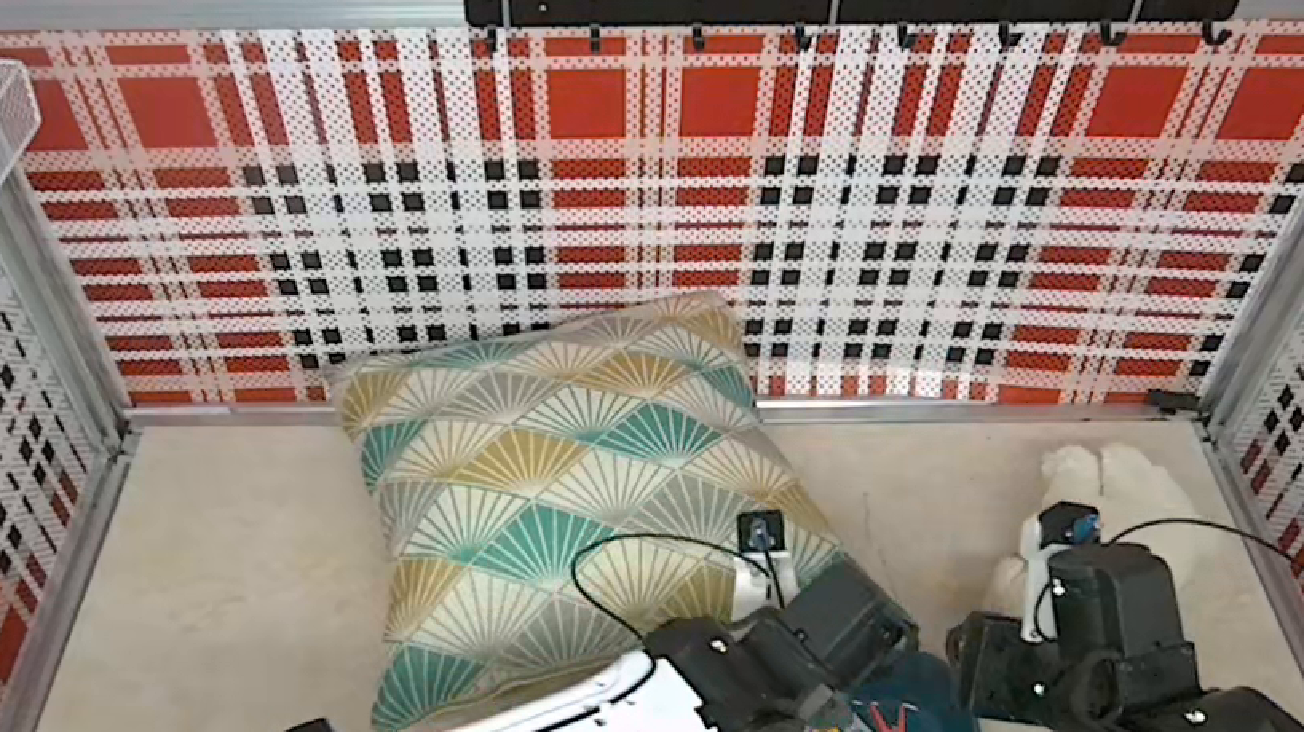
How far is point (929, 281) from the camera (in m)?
1.183
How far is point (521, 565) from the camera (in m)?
0.932
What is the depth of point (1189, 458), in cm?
120.2
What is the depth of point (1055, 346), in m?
1.247
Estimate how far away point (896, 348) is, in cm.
125.6
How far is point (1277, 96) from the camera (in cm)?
100.3
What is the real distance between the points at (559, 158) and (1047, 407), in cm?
60.3
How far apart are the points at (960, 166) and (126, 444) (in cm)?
89.2
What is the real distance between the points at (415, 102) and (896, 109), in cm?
42.1
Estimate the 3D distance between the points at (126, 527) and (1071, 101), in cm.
97.3
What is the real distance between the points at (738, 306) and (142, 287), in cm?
60.3
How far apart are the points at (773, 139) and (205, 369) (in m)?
0.645
